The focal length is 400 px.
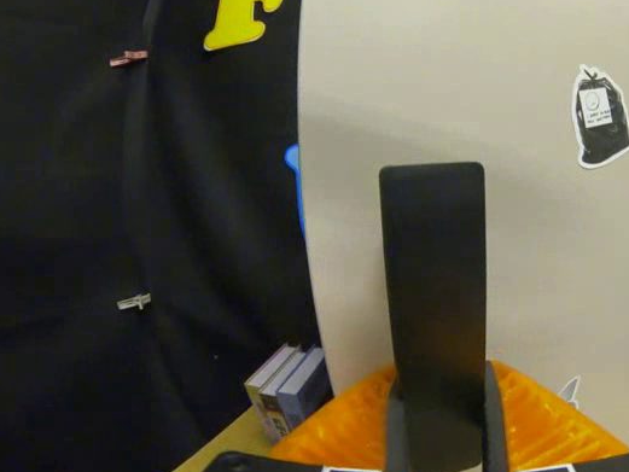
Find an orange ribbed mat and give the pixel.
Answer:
(549, 431)

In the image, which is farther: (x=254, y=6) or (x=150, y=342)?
(x=150, y=342)

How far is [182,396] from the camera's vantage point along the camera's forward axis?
1.072 meters

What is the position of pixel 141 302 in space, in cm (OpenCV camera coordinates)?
(-49.4, 21.0, 101.8)

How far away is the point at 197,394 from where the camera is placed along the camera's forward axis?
106.9 centimetres

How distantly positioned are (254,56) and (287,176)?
35.3 centimetres

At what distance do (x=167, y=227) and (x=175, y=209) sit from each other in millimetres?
61

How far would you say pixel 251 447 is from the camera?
70.1 centimetres

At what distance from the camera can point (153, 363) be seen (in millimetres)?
1036

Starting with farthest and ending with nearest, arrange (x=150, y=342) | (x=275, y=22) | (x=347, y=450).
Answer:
(x=150, y=342)
(x=275, y=22)
(x=347, y=450)

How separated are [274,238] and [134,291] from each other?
462 millimetres

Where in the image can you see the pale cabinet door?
(513,117)

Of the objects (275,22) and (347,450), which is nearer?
(347,450)

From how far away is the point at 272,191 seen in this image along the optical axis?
35.73 inches

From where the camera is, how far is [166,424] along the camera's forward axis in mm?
1019

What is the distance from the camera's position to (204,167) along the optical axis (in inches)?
37.36

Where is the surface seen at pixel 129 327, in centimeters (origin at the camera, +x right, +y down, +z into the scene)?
(-53.3, 28.7, 99.1)

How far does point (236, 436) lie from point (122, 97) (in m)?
0.997

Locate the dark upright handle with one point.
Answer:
[431, 298]

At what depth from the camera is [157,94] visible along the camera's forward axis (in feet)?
3.184
